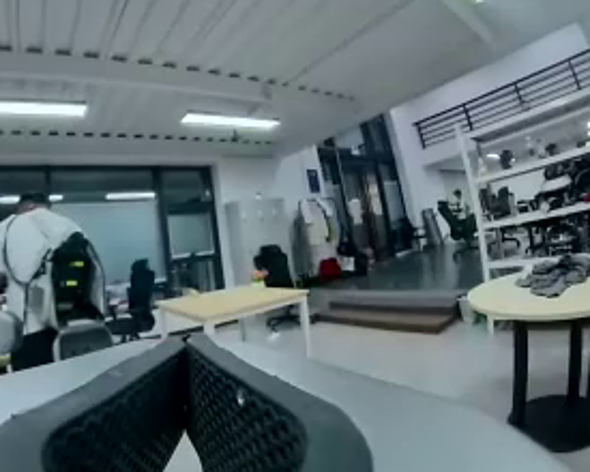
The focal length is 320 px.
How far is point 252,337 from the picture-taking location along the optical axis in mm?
4061

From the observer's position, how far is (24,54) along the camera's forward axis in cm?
161.2

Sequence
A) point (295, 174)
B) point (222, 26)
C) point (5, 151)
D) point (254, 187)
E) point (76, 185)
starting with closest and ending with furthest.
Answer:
point (222, 26) < point (5, 151) < point (76, 185) < point (254, 187) < point (295, 174)

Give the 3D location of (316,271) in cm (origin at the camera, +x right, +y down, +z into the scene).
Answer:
(38.0, 62.0, 593.3)

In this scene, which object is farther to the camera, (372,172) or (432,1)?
(372,172)

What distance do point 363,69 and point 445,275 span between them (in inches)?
123.81

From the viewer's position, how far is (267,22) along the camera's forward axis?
2.26 metres

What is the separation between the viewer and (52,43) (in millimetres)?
1682

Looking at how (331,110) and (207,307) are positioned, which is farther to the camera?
(331,110)

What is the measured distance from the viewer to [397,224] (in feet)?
26.46

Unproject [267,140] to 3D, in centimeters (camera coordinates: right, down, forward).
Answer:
(-43.9, -166.0, 554.6)

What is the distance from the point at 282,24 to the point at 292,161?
149.89 inches

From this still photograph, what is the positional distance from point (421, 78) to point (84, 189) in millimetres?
4675

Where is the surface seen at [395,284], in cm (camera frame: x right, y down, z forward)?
(148.3, 71.1, 499.3)

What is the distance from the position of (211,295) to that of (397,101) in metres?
3.26

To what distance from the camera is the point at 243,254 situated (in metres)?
4.68

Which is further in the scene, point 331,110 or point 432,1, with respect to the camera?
point 331,110

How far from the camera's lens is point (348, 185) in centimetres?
699.6

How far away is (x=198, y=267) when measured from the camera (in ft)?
16.30

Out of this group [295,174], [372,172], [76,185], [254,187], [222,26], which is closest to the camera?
[222,26]

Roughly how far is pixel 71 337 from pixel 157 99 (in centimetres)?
294.6

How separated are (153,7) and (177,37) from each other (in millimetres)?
423

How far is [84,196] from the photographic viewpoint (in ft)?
12.53
